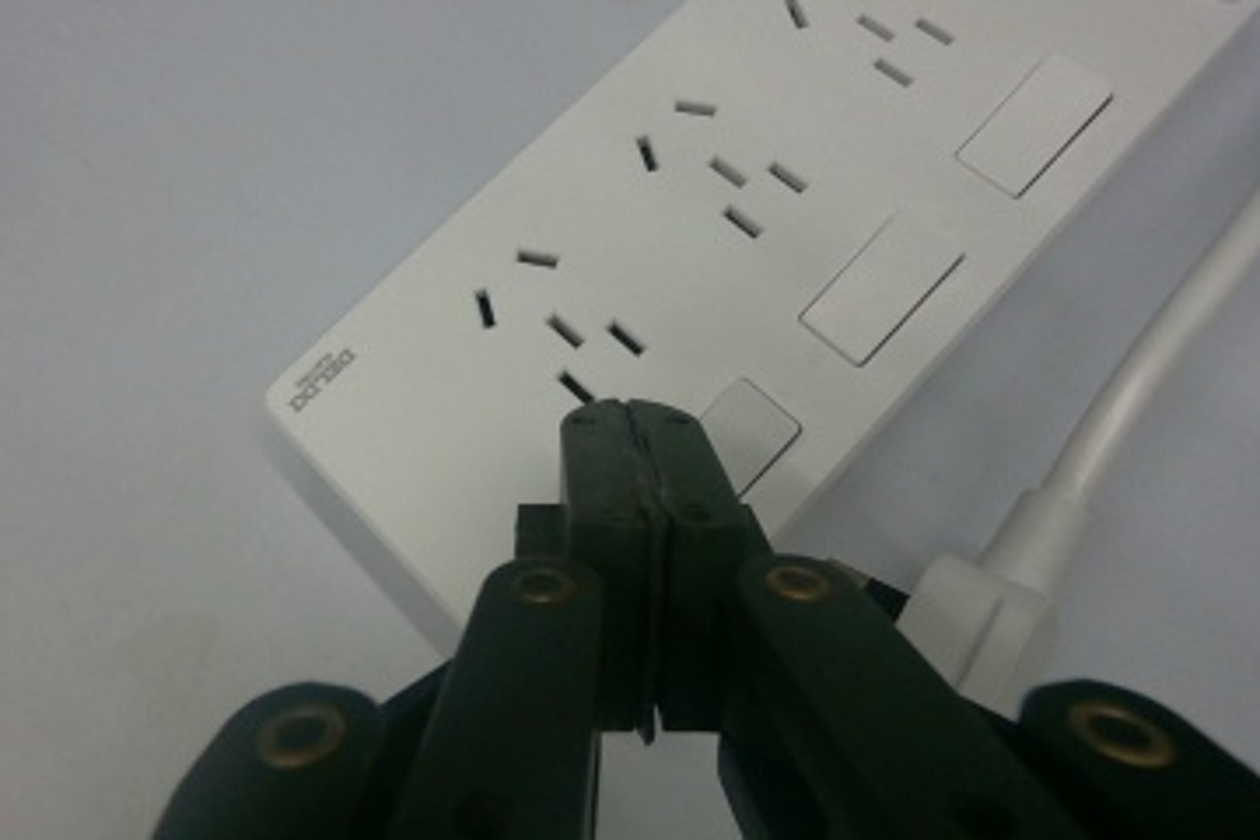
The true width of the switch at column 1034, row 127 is 1.3 centimetres.
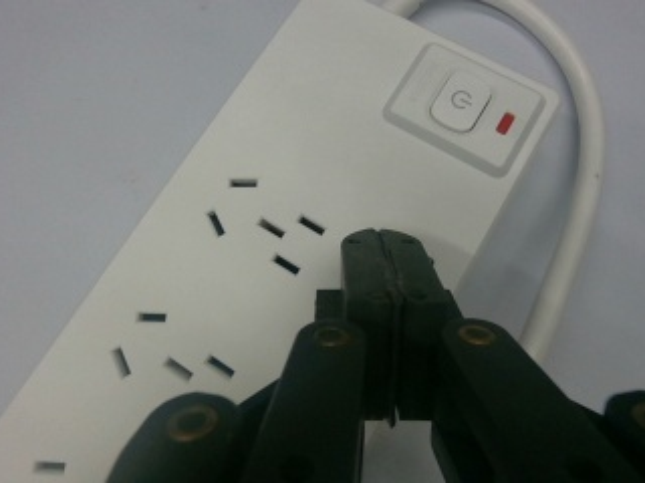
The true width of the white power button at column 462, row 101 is 1.2 centimetres.
